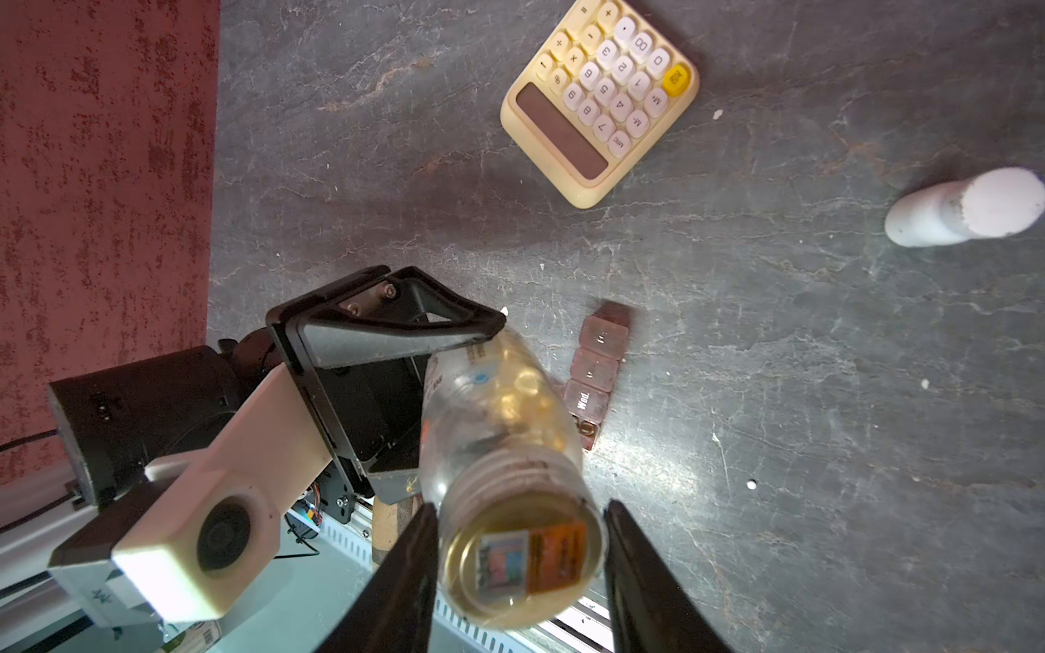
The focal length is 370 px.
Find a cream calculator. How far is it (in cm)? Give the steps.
Pixel: (607, 85)
Edges: (540, 49), (649, 149)
Span in pixels = sqrt((649 - 540)**2 + (149 - 49)**2) = 148 px
Actual span ~ 12.6 cm
Depth = focal length * actual span / span in pixels = 370 * 12.6 / 148 = 31.5 cm
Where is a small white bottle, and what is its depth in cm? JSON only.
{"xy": [948, 223], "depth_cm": 20.1}
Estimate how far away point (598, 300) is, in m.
0.341
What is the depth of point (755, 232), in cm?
28.8
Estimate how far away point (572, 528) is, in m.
0.082
